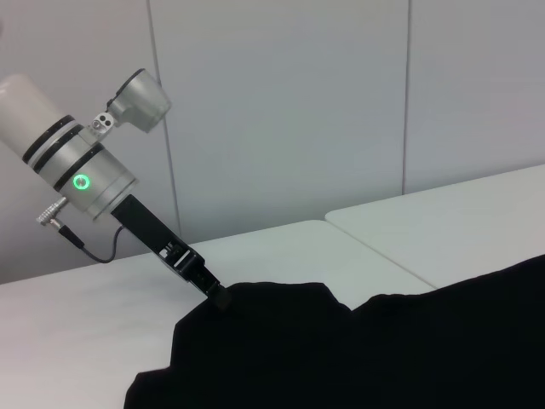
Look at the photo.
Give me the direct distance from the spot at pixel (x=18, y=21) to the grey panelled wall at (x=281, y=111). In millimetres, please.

375 mm.

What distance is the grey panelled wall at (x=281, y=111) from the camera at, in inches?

32 in.

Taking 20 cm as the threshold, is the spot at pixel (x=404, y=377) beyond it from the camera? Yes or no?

Yes.

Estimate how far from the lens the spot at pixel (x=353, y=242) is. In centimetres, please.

72 cm.

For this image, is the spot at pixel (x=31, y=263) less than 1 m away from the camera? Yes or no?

Yes.

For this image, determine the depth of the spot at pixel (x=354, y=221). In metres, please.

0.79 m.

